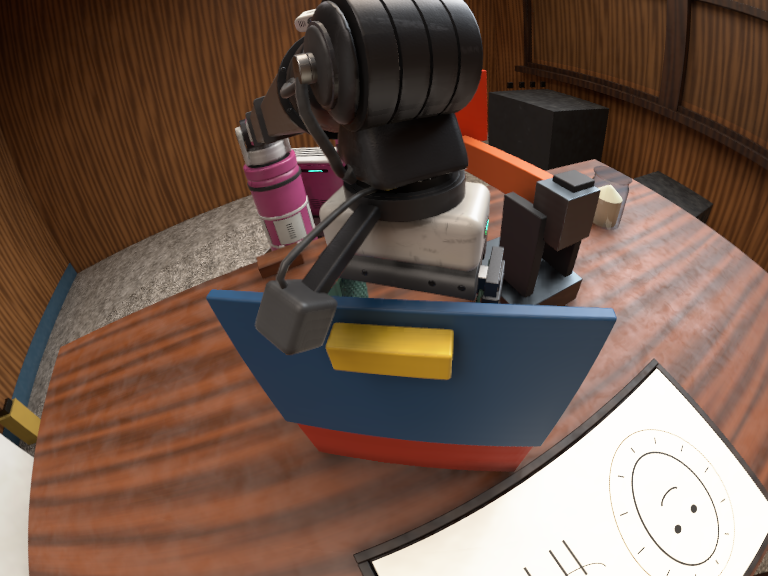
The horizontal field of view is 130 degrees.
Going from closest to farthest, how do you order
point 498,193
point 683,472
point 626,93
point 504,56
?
1. point 683,472
2. point 498,193
3. point 626,93
4. point 504,56

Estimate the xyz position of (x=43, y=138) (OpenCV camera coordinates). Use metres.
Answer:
(-2.928, -1.285, 1.623)

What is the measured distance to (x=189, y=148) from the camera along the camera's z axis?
2.41 m

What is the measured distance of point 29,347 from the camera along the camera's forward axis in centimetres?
150.9

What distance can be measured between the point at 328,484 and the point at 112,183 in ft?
10.50

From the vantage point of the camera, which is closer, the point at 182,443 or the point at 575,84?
the point at 182,443

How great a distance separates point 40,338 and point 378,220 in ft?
10.35

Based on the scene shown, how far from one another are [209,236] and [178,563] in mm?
2567

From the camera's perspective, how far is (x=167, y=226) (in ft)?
8.89

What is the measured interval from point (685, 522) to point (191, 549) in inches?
25.46

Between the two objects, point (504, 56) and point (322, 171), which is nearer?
point (322, 171)

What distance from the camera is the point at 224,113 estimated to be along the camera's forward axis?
93.22 inches

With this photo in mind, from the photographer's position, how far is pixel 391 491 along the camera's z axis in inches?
14.46

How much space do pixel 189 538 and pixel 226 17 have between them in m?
3.09

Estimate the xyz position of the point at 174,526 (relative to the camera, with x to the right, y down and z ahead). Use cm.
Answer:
(-29.6, 33.7, 32.7)

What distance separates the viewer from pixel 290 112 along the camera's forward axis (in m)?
0.22

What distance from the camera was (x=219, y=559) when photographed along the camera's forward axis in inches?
11.77

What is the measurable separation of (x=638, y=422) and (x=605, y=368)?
0.11 m

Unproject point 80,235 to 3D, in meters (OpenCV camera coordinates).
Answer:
(-2.910, -0.503, 2.287)

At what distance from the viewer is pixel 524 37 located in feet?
7.89

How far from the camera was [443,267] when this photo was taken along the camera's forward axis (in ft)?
0.61

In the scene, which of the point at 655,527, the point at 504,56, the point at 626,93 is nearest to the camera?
the point at 655,527

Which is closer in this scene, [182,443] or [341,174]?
[341,174]
